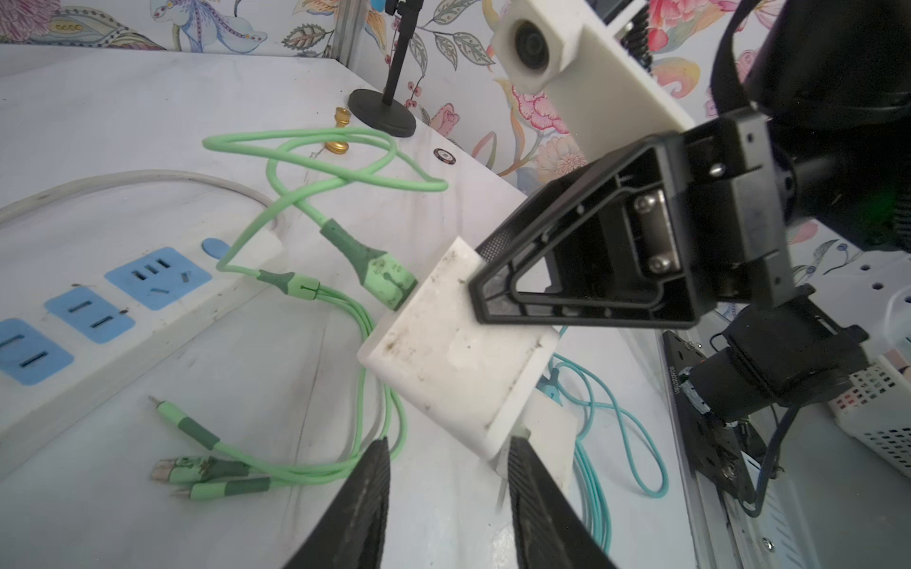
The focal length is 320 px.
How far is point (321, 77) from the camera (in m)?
0.526
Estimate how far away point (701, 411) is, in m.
0.355
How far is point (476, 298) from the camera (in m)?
0.103
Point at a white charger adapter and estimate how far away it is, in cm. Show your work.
Position in the image: (444, 339)
Endpoints: (408, 298), (529, 396)
Span in the image = √((529 − 408)² + (396 − 298)²) = 156 px
True span ≈ 5.2 cm
Depth = focal length × true span ÷ span in the image = 320 × 5.2 ÷ 156 = 10.7 cm
